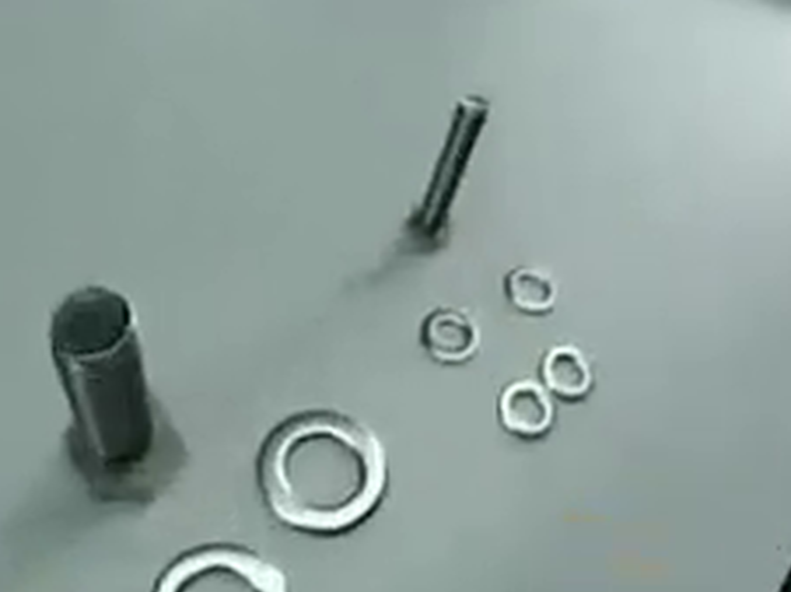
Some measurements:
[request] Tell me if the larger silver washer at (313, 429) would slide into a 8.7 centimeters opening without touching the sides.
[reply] Yes.
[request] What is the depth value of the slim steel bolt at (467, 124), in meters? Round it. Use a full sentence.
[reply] The distance from the camera to the slim steel bolt at (467, 124) is 0.21 meters.
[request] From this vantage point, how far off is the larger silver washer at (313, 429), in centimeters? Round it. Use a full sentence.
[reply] From the viewpoint of this photo, the larger silver washer at (313, 429) is 21 centimeters away.
